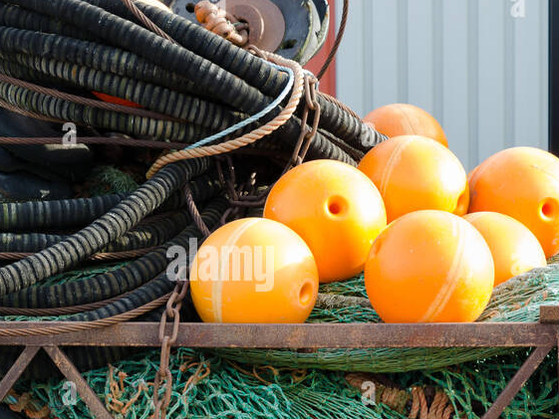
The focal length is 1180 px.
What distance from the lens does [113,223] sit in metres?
3.38

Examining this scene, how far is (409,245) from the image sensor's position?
3164 mm

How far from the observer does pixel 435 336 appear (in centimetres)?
304

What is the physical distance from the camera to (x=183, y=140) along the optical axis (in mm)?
3647

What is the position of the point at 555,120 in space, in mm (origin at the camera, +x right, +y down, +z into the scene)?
(1694, -538, 7400)

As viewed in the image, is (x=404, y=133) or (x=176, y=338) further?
(x=404, y=133)

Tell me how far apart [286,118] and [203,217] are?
44 centimetres

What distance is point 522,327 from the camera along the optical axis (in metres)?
3.04

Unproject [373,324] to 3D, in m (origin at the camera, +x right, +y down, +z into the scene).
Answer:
(0.24, 0.30, 3.04)

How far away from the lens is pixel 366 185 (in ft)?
11.7

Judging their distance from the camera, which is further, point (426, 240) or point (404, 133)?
point (404, 133)

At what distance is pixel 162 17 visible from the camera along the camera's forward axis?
3608mm

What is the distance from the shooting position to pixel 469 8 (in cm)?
740

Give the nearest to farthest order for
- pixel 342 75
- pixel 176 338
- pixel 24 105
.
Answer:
1. pixel 176 338
2. pixel 24 105
3. pixel 342 75

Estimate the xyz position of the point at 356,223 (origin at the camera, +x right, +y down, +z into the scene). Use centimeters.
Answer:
(22, 4, 347)

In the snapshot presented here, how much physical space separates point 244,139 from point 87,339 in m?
0.76

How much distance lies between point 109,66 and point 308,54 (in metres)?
1.05

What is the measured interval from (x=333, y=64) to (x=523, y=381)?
466 cm

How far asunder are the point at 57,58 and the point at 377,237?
1.09 metres

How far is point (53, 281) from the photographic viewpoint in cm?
345

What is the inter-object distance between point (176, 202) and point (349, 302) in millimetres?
645

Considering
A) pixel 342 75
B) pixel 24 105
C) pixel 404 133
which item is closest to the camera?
pixel 24 105

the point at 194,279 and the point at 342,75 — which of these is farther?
the point at 342,75
